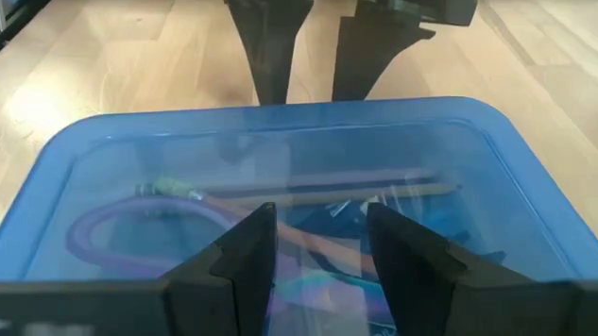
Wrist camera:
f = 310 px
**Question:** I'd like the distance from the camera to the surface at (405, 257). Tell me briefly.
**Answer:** The camera is 7.9 cm from the surface at (405, 257).

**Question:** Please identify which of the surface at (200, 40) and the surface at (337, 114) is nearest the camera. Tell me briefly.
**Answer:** Going with the surface at (337, 114).

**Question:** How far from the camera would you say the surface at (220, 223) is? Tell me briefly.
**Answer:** 16.1 cm.

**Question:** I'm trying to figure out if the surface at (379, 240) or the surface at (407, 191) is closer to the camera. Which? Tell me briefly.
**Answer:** It's the surface at (379, 240).

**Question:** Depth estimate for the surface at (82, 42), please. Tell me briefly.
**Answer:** Depth: 28.7 cm.

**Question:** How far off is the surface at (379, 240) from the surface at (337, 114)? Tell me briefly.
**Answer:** Around 6.8 cm, point to point.

